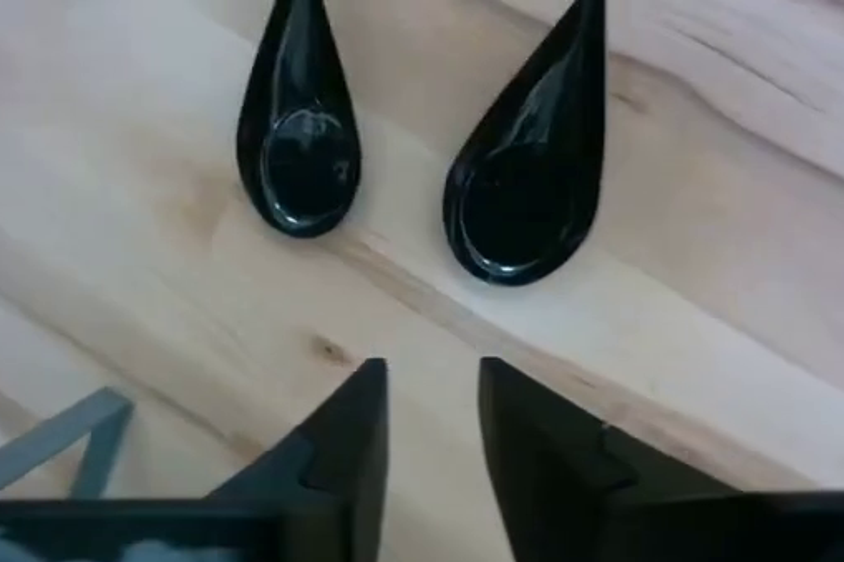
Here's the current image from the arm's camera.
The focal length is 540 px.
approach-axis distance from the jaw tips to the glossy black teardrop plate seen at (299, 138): 0.10 meters
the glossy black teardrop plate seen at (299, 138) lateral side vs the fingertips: Left
